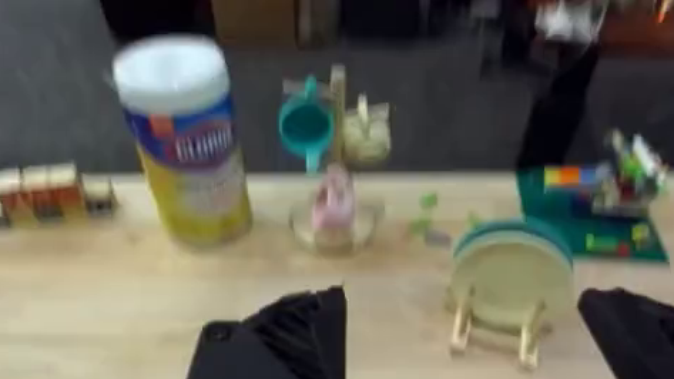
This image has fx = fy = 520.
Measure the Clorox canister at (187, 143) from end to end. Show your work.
Actual size ≈ 22.7 cm
Edges: (161, 38), (212, 244)
Size in pixels = √((212 − 161)² + (244 − 38)²) = 212 px
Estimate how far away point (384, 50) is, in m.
3.07
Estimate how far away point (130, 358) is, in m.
0.52
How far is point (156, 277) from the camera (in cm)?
59.9
